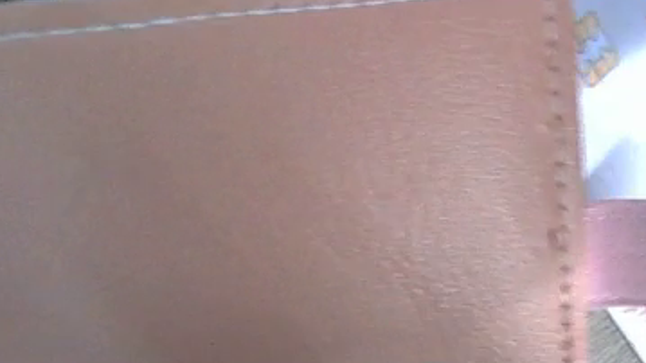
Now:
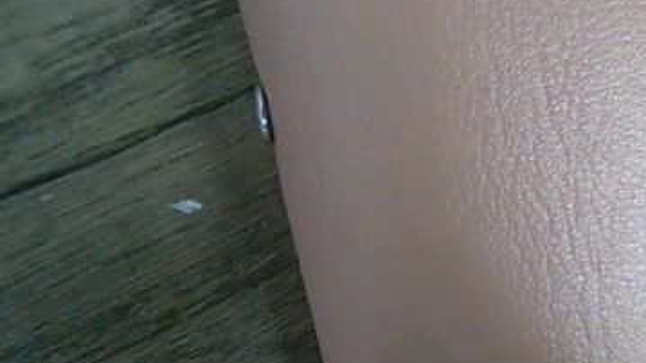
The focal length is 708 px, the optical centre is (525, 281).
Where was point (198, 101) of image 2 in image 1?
out of view
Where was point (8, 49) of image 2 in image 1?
out of view
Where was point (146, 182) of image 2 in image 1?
out of view
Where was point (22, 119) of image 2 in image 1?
out of view
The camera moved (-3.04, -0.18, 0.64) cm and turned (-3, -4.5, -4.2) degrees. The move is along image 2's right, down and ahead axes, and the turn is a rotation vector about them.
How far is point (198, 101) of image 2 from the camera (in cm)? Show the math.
Same point in image 1: out of view, so can't triangulate
Depth: about 8.0 cm
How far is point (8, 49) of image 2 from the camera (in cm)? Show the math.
Same point in image 1: out of view, so can't triangulate
Depth: about 7.1 cm
